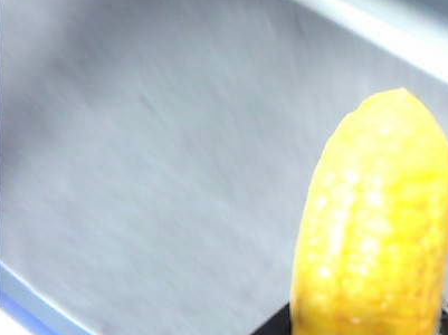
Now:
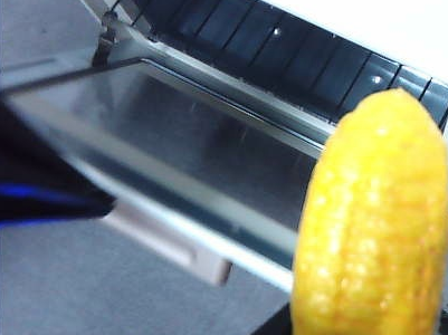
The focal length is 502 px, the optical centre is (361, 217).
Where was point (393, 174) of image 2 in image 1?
moved
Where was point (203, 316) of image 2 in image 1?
[257, 258]
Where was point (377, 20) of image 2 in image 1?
out of view
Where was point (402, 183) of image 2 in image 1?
moved
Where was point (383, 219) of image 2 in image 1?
moved
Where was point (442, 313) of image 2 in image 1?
on the gripper
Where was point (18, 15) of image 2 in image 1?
out of view
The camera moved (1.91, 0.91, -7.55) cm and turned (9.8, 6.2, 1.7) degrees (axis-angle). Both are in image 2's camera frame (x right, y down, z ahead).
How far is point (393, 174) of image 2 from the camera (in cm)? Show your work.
In image 1: it moved, so can't triangulate
Depth ≈ 9.7 cm
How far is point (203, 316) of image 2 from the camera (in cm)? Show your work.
In image 1: (257, 258)
Lens distortion: small
With the camera's turn undone = (257, 258) rotated by (-9.8, -6.2, -1.7) degrees = (197, 353)
Parallax in y = 353 − 316 = 37 px
Pixels from centre = 353 − 217 = 136 px
Depth = (focal length × move down − pixels from centre × move ahead) / parallax = (502 × 0.91 − 136 × (-7.55)) / 37 = (456.82 − (-1026.8)) / 37 = 1483.62 / 37 = 40.1 cm
